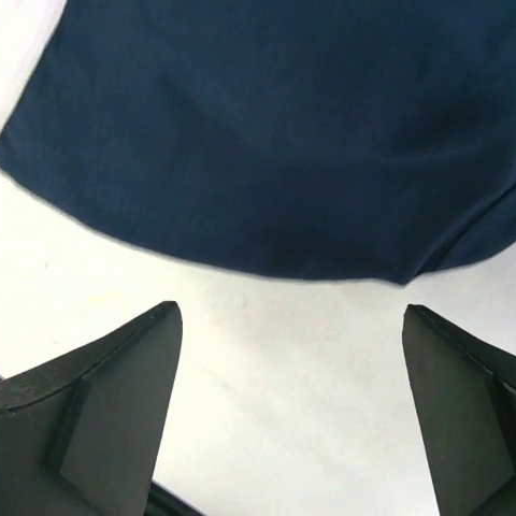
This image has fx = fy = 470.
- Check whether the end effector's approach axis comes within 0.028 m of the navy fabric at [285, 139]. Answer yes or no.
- Yes.
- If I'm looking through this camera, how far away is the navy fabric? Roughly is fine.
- 0.18 m.
